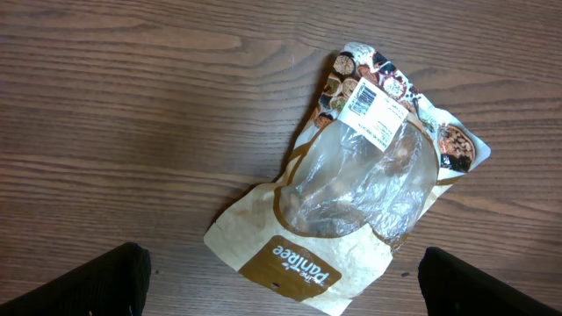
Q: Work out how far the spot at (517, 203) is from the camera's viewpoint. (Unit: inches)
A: About 11.5 in
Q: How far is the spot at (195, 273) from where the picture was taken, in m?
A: About 0.265 m
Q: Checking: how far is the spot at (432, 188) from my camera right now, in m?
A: About 0.236 m
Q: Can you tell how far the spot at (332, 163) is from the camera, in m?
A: About 0.218 m
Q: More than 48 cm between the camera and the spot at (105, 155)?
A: No
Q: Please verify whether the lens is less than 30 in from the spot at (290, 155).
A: Yes
